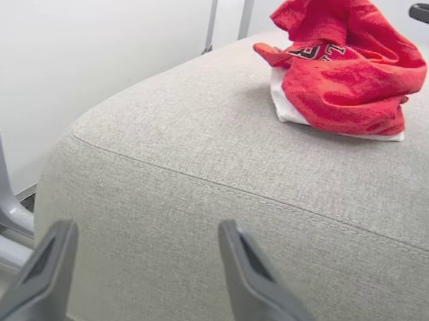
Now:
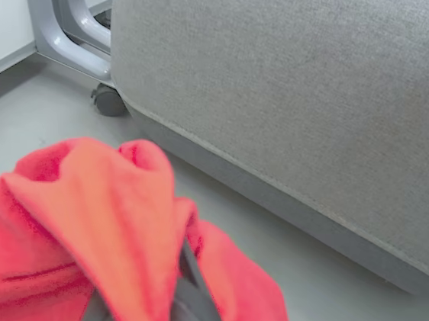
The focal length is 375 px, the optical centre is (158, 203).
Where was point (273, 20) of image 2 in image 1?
[191, 247]
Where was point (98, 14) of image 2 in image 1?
[25, 199]
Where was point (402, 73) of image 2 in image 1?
[327, 297]
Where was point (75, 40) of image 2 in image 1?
[1, 229]
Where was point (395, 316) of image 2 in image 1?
out of view
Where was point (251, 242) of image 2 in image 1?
out of view
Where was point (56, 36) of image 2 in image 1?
out of view
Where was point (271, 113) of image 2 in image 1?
out of view
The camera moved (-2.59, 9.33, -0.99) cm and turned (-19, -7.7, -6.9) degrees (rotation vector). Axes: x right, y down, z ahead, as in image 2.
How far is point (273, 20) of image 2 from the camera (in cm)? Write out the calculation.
In image 1: (191, 247)
Lens distortion: small
Corrected for the turn = (191, 247) rotated by (19, 7.7, 6.9) degrees = (246, 128)
Shift in y = 128 - 20 = 108 px
Pixels from centre = 128 - 203 = -75 px
Depth = (focal length * move down - pixels from centre * move ahead) / shift = (375 * 9.33 - (-75) * (-0.99)) / 108 = (3498.75 - 74.25) / 108 = 3424.5 / 108 = 31.7 cm
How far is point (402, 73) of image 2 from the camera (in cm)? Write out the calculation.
In image 1: (327, 297)
Lens distortion: too large to triangulate
Estimated depth: about 27.4 cm
